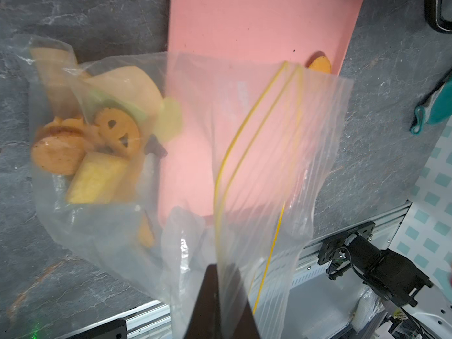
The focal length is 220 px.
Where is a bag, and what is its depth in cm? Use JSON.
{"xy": [184, 148], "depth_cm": 22.7}
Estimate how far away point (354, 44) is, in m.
0.29
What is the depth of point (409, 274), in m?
0.42
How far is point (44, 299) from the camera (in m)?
0.23
